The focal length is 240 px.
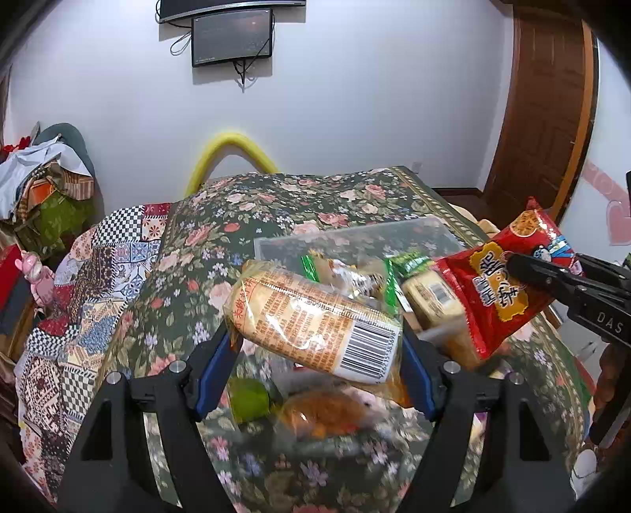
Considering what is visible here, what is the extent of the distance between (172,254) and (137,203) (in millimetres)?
1191

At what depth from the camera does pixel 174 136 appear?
102.9 cm

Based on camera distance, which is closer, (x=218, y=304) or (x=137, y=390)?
(x=137, y=390)

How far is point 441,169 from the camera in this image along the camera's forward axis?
168.7 centimetres

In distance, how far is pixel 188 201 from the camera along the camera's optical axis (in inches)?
25.06

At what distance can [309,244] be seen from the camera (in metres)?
0.283

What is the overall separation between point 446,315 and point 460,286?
0.087 meters

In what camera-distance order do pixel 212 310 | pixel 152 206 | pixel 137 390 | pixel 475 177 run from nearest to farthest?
1. pixel 137 390
2. pixel 212 310
3. pixel 152 206
4. pixel 475 177

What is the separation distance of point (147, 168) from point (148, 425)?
1377 mm

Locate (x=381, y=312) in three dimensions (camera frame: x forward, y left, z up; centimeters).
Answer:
(10.1, -2.8, -2.5)

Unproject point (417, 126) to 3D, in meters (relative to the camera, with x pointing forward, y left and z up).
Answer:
(1.384, -0.688, 0.876)

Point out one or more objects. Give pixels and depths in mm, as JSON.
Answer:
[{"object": "cracker roll", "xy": [311, 323], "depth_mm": 94}, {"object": "yellow tube", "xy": [232, 139], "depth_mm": 1143}]

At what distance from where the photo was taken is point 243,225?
405 mm

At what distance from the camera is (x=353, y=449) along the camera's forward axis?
167 mm

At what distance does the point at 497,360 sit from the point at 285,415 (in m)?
0.256

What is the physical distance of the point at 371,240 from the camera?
1.026 ft

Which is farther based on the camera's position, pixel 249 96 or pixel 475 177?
pixel 475 177

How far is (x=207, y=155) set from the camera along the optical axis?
1147mm
